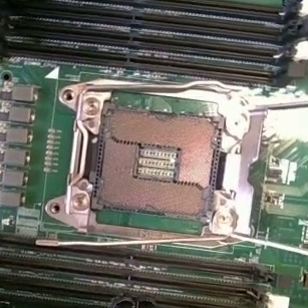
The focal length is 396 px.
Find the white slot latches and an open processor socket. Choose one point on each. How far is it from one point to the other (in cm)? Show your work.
White slot latches: at (277, 304), depth ≈ 17.8 cm
Open processor socket: at (151, 160), depth ≈ 19.4 cm
Difference across the image ≈ 8.7 cm
Depth difference = 19.4 - 17.8 = 1.6 cm
Total distance = sqrt(difference across the image^2 + depth difference^2) = sqrt(8.7^2 + 1.6^2) = 8.8 cm
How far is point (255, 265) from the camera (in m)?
0.192
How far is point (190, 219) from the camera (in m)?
0.193
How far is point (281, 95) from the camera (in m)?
0.190
